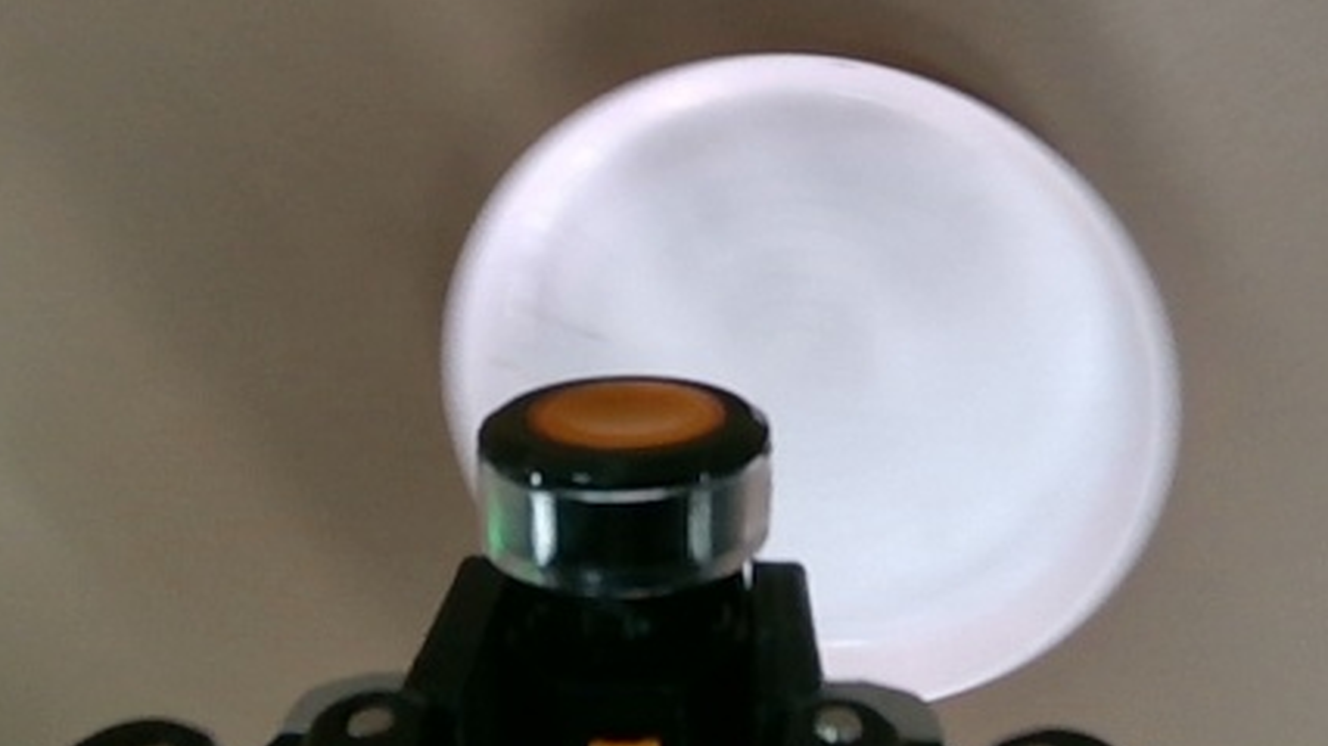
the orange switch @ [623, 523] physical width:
3.4 cm
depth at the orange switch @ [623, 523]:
13.2 cm
